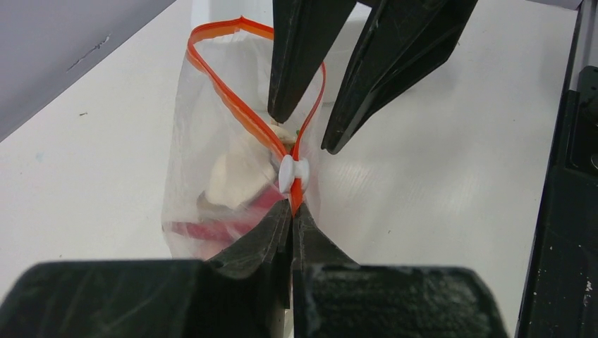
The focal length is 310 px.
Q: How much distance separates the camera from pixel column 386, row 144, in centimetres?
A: 40.8 cm from the camera.
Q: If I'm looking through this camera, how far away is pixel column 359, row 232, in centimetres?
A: That's 34.8 cm.
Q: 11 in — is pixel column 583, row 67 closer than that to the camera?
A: no
